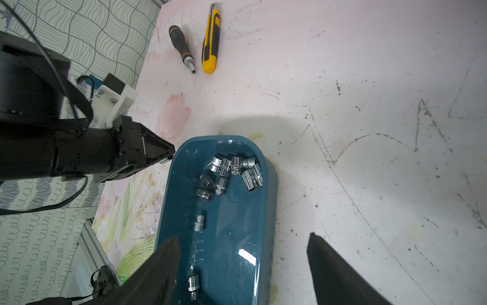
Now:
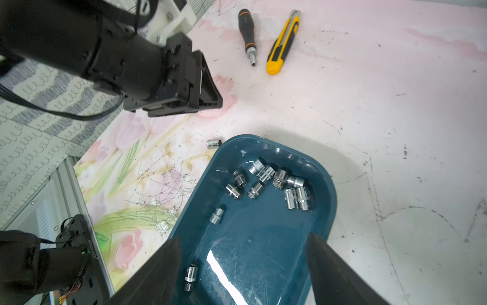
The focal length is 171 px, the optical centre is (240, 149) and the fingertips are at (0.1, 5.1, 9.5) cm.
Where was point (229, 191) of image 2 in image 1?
[199, 196]
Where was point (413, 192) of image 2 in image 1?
[355, 124]
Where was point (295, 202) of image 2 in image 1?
[253, 181]
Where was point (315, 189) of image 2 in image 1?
[260, 163]
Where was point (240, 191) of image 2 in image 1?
[210, 191]
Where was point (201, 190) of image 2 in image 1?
[170, 205]
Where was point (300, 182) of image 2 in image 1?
[252, 161]
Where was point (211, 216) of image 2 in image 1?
[194, 226]
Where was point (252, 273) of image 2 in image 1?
[238, 262]
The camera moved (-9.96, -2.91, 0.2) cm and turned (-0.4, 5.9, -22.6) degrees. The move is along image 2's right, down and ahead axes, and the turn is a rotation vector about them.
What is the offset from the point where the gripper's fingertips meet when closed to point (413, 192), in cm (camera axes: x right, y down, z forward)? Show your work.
Same point in image 1: (355, 124)
Lens distortion: small
With the camera's turn undone = (355, 124) rotated by (0.4, -5.9, 22.6) degrees = (332, 164)
Disparity in x = 332 - 413 = -81 px
Pixels from centre = 332 - 240 = 92 px
Depth = (focal length × move right - pixels from centre × move ahead) / disparity = (171 × (-9.96) - 92 × 0.2) / (-81) = (-1703.16 - 18.4) / (-81) = -1721.56 / (-81) = 21.3 cm
Right of the camera ≈ 21.6 cm
Down from the camera ≈ 5.0 cm
From the fingertips = (right, down, depth) - fingertips = (21.6, 5.0, 21.3) - (0.1, 5.1, 9.5) = (21.5, -0.1, 11.8) cm
Between the fingers? no
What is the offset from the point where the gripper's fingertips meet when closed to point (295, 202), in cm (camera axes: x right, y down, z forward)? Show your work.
Same point in image 1: (253, 181)
Lens distortion: small
With the camera's turn undone = (253, 181) rotated by (0.4, -5.9, 22.6) degrees = (223, 179)
Disparity in x = 223 - 295 = -72 px
Pixels from centre = 223 - 240 = -17 px
Depth = (focal length × move right - pixels from centre × move ahead) / disparity = (171 × (-9.96) - (-17) × 0.2) / (-72) = (-1703.16 - (-3.4)) / (-72) = -1699.76 / (-72) = 23.6 cm
Right of the camera ≈ 7.6 cm
Down from the camera ≈ 6.9 cm
From the fingertips = (right, down, depth) - fingertips = (7.6, 6.9, 23.6) - (0.1, 5.1, 9.5) = (7.5, 1.8, 14.1) cm
Between the fingers? no
